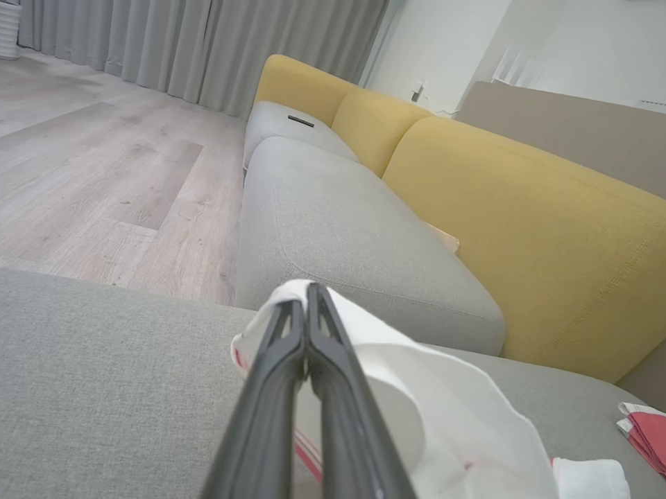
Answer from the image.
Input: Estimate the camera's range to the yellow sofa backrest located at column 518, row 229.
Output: 87.6 cm
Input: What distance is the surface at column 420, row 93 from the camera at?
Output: 220.3 cm
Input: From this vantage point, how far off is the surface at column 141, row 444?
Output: 21.0 cm
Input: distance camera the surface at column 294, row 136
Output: 155.0 cm
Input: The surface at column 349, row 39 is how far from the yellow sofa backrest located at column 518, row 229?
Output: 313.1 cm
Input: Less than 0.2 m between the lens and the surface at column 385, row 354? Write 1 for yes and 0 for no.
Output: 1
